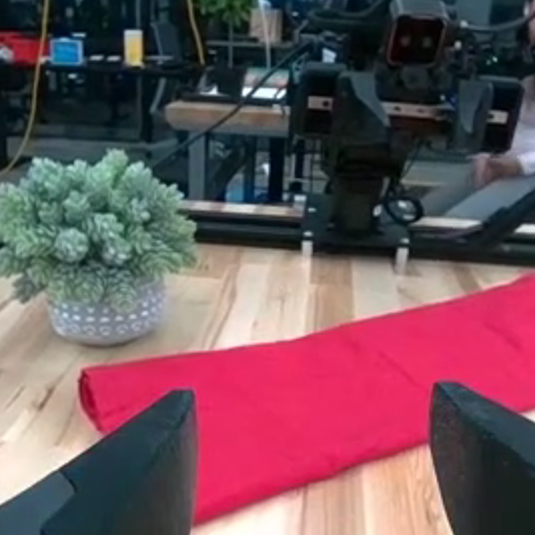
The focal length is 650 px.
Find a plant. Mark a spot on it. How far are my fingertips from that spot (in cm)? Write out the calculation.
Where the fingertips would meet: pixel (311, 414), depth ≈ 11.0 cm
Plant: pixel (91, 227), depth ≈ 44.9 cm
Ahead = object depth - fingertip depth = 44.9 - 11.0 = 33.9 cm
Right of the fingertips ≈ -12.1 cm
Down from the fingertips ≈ -7.0 cm
Straight-line distance = √(ahead² + right² + down²) = √(33.9² + (-12.1)² + (-7.0)²) = 36.7 cm
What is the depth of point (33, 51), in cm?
385.5
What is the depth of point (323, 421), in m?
0.427
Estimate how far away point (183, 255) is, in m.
0.505
